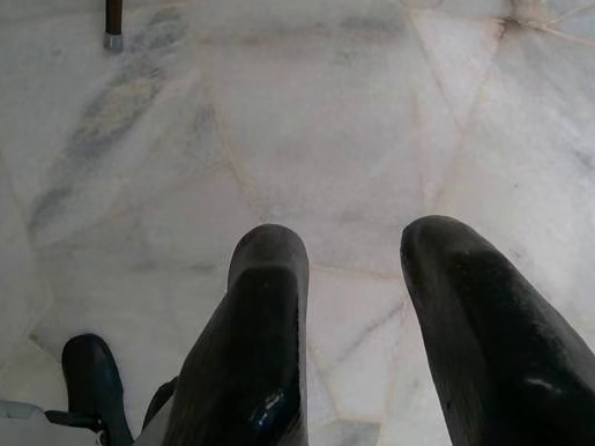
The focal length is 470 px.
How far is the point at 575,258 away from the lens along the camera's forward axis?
0.619m

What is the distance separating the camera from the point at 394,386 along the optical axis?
620 mm

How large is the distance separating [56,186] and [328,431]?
1.681 feet

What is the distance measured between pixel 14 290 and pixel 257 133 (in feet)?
1.345

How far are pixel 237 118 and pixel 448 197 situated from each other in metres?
0.312

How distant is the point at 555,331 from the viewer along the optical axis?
0.196 feet

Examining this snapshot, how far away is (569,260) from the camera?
0.619m

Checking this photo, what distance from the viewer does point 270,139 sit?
65.1 cm

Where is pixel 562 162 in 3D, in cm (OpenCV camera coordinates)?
(36.2, -8.3, 62.9)

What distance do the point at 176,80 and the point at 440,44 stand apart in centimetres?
37.6

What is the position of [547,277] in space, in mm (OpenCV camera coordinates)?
(336, 74, 619)

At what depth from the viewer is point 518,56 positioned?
642 mm

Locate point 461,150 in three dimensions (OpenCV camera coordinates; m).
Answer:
(0.224, -0.099, 0.634)

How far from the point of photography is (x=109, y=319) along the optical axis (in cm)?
64.9

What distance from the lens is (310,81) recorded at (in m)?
0.655

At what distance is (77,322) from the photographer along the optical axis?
653 millimetres

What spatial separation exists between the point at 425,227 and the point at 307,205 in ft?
1.799

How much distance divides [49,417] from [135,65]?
47.6 cm
